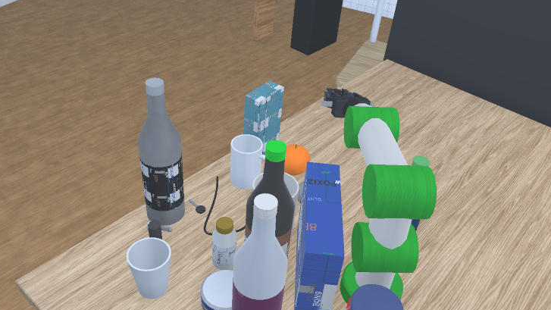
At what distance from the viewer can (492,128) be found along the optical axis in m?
1.35

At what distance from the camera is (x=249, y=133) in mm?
1115

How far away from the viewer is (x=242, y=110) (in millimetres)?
2464

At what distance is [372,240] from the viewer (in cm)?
78.3

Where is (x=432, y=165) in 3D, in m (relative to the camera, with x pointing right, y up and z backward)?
(0.374, -0.026, -1.201)

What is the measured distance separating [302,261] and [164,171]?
303 millimetres

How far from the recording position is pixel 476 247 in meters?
1.00

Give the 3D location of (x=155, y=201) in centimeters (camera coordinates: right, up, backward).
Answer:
(-22.7, -8.8, -94.4)

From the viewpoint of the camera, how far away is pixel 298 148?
1107 mm

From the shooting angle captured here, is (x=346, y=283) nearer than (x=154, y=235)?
Yes

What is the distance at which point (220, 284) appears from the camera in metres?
0.84

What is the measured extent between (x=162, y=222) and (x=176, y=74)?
1.83 meters

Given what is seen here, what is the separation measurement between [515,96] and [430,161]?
39.0cm

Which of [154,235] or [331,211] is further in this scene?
[154,235]

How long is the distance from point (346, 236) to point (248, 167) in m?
0.25

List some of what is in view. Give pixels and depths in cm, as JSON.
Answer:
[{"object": "can", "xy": [217, 295], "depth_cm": 82.4}, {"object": "box", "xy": [264, 112], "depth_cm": 108.1}, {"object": "bottle", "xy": [161, 159], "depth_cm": 88.1}]

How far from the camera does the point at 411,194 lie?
28.42 inches
